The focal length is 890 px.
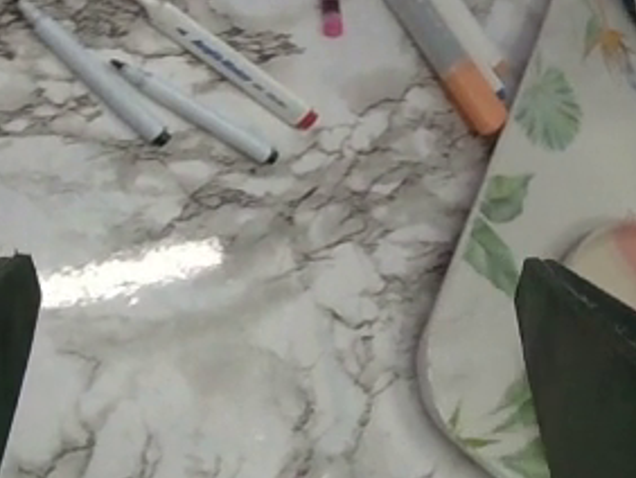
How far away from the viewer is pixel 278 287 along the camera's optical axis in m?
0.404

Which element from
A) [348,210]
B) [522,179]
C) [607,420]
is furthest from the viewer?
[522,179]

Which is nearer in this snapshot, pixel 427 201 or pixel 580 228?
pixel 427 201

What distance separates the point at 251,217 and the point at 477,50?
0.198 meters

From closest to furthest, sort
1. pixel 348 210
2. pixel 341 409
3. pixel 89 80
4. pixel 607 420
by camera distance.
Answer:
1. pixel 607 420
2. pixel 89 80
3. pixel 341 409
4. pixel 348 210

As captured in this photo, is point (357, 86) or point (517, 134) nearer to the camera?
point (357, 86)

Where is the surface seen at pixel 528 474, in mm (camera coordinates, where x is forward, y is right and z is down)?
(467, 109, 121)

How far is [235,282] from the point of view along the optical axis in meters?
0.390

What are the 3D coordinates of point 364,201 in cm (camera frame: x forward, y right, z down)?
(44.9, 2.3, -1.9)

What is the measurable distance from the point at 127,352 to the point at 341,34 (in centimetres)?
20.7

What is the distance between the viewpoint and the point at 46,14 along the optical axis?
35.4cm

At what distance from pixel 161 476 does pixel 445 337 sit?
0.170 meters

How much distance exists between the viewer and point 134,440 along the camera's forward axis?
345mm

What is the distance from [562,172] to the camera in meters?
0.549

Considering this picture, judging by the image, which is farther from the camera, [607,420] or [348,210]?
[348,210]

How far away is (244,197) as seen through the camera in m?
0.404

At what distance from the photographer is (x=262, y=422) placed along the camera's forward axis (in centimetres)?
38.3

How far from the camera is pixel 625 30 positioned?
645 mm

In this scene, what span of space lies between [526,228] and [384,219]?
105 mm

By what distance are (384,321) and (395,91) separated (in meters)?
0.130

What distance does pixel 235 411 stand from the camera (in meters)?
0.376

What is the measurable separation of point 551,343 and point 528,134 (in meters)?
0.426

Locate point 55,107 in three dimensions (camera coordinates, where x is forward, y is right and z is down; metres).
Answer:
(0.355, -0.107, -0.054)
